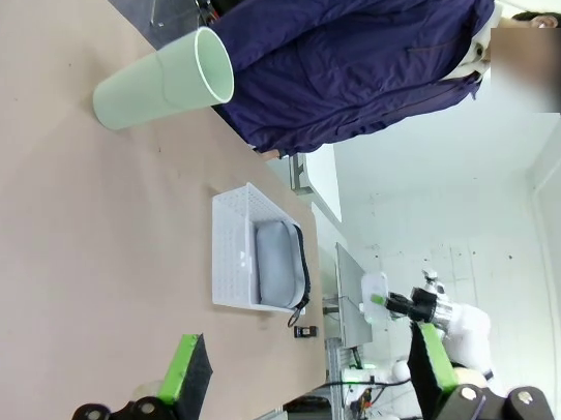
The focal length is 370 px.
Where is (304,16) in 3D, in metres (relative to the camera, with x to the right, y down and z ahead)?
(0.041, -0.346, 0.605)

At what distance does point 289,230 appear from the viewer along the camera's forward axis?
80.3 cm

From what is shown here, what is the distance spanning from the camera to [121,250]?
1.393ft

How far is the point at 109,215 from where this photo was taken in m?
0.416

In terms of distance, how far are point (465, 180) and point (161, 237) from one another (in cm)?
359.0

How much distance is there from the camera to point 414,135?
297.7 centimetres

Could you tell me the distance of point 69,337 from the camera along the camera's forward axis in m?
0.323

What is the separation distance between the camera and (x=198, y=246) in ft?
1.945

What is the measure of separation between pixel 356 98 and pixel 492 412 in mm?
723

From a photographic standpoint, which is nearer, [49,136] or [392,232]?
[49,136]

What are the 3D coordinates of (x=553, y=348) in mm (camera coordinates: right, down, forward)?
(2472, 1204, 2581)

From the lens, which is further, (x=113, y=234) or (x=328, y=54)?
(x=328, y=54)

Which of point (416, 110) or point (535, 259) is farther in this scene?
point (535, 259)

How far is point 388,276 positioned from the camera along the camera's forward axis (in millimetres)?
3506

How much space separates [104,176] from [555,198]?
356.1 cm

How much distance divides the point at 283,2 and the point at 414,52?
0.267m

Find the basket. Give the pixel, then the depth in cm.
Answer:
(230, 248), 61.7 cm

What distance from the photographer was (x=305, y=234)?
119.6 cm
